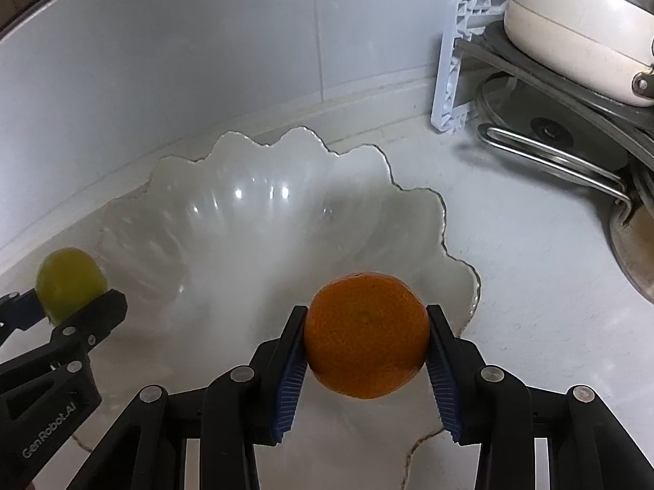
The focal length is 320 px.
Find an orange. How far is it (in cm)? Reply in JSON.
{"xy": [365, 328], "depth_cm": 9.2}
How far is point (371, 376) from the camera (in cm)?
8.8
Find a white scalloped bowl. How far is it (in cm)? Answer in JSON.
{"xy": [230, 239], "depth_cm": 25.0}
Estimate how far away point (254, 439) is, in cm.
5.9
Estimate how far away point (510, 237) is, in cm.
27.0
